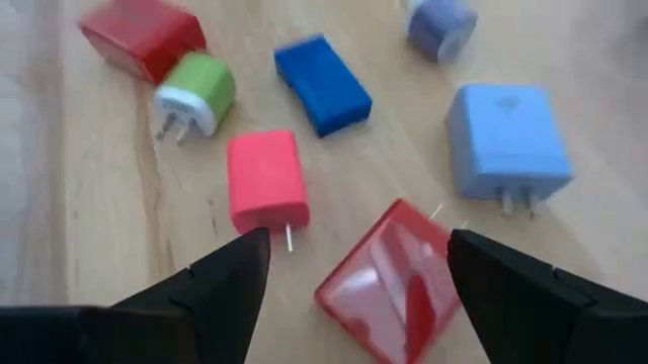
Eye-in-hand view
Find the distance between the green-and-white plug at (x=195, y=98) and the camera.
Roughly 6.5 in.
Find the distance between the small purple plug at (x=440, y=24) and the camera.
Roughly 7.6 in.
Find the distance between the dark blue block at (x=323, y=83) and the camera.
Roughly 7.2 in.
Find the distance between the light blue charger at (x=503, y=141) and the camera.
Roughly 6.0 in.
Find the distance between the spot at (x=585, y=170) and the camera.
Roughly 7.0 in.
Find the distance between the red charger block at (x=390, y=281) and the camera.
Roughly 4.9 in.
